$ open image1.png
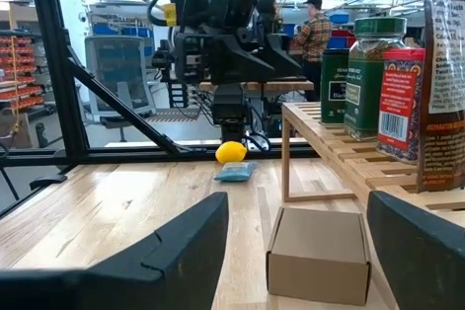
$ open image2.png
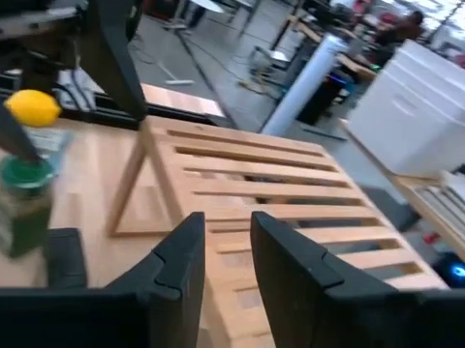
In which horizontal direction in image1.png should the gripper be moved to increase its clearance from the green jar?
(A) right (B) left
B
